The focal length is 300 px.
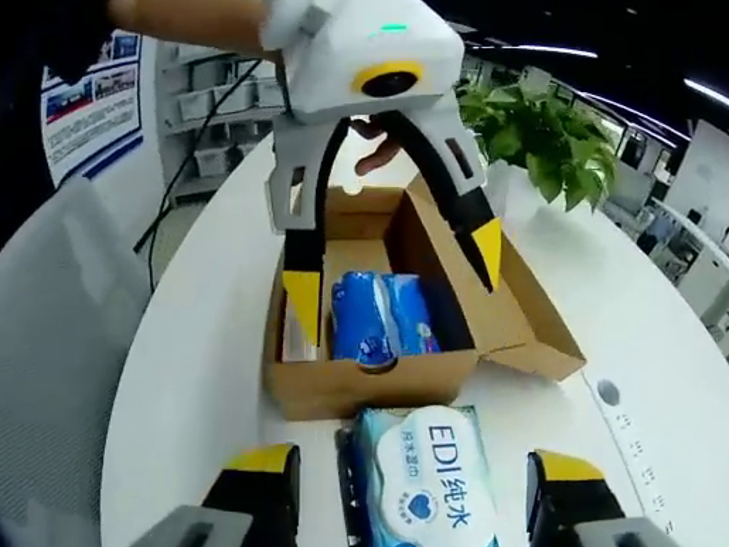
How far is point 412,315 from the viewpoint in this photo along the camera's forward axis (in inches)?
10.59

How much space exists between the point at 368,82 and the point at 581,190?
1.887 ft

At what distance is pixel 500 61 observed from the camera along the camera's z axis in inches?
194.89

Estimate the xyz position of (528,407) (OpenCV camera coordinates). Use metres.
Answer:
(0.169, 0.138, 0.254)

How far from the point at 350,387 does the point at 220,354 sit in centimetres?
16.7

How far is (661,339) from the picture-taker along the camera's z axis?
340 millimetres

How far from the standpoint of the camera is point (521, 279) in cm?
36.3

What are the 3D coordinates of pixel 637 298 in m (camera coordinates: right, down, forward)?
(0.568, 0.032, 0.432)

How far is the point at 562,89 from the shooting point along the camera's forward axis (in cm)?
448.6

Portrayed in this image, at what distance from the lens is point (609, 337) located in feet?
1.108

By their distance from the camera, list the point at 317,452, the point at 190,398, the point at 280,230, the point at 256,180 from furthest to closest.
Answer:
the point at 256,180
the point at 190,398
the point at 317,452
the point at 280,230

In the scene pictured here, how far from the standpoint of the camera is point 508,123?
18.80 inches

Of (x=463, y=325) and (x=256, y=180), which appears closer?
(x=463, y=325)

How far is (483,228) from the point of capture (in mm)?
167

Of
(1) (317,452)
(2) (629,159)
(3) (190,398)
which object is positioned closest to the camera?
(1) (317,452)

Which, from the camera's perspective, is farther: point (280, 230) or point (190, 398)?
point (190, 398)

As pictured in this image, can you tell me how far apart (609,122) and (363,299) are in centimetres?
702.3

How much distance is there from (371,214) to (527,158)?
29.3 centimetres

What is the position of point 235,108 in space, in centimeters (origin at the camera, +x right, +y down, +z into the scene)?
(-102.0, -126.9, 187.8)

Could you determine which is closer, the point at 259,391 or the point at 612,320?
the point at 259,391

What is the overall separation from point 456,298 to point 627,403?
29.4cm

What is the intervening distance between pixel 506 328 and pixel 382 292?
0.146m

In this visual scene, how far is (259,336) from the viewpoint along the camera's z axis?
310 millimetres
